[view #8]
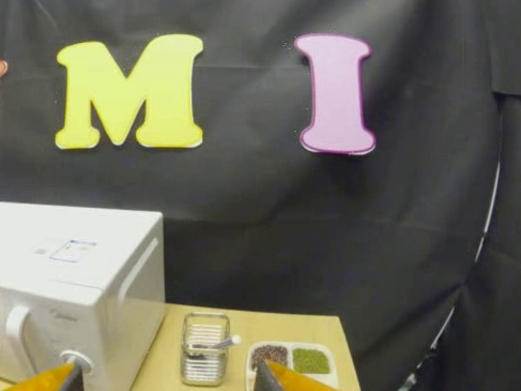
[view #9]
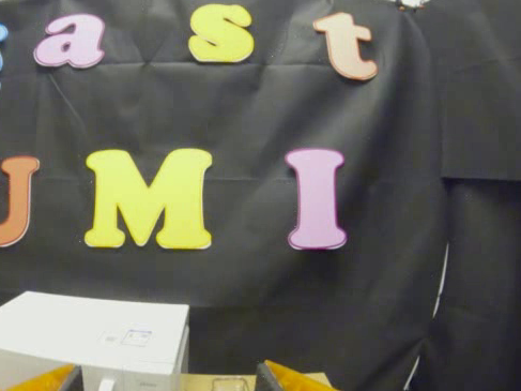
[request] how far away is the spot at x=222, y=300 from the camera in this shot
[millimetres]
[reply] 882 mm
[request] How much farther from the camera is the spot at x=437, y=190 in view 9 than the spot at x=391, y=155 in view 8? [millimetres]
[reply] 248 mm
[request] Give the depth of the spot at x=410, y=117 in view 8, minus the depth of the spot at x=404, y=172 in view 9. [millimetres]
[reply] -256 mm
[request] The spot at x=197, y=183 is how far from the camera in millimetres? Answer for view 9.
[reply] 913 mm
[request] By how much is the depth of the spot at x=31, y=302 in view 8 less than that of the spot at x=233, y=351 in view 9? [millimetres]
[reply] 581 mm
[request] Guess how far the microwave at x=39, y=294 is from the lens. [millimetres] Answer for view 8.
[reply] 296 mm
